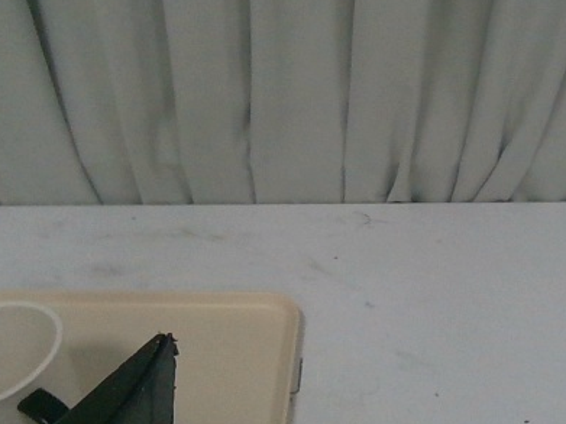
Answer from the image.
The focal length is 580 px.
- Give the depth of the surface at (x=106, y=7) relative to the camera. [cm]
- The z-distance from the camera to the surface at (x=106, y=7) is 49.9 centimeters.
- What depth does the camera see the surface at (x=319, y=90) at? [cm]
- Seen from the camera, the surface at (x=319, y=90) lies at a depth of 54.3 centimeters.
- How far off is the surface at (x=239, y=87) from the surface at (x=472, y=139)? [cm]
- The surface at (x=239, y=87) lies at a distance from the surface at (x=472, y=139) of about 23.5 centimeters.
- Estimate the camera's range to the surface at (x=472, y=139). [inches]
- From the viewpoint of this photo, the surface at (x=472, y=139) is 22.2 inches away.
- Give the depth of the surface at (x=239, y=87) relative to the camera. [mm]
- Seen from the camera, the surface at (x=239, y=87) lies at a depth of 552 millimeters.
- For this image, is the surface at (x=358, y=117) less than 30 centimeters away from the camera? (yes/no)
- No.
